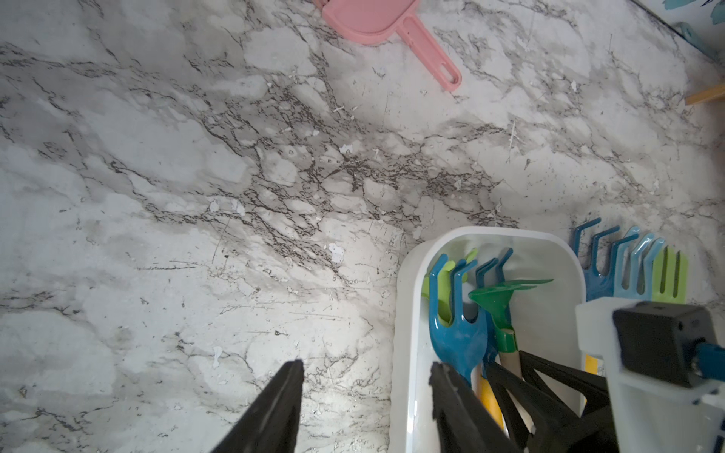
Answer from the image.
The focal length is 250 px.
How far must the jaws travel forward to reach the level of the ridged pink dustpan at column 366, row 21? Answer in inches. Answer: Roughly 9.0 inches.
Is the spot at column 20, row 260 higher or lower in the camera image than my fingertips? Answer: Higher.
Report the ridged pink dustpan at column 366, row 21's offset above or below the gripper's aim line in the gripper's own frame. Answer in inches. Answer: 5.7 inches up.
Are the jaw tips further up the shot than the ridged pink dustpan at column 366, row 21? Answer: No.
